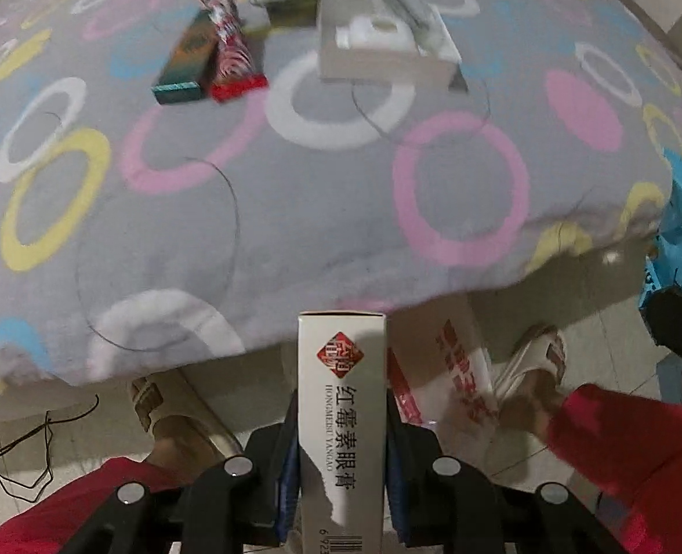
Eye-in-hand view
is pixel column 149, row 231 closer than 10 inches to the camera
Yes

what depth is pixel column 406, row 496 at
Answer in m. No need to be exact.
About 0.07 meters.

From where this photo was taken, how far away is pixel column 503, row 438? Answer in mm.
The depth is 575 millimeters.

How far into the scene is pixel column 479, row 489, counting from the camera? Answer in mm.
63 millimeters or so.

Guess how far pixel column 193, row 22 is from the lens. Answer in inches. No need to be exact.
Depth: 9 inches.

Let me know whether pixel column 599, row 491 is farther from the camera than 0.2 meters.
Yes

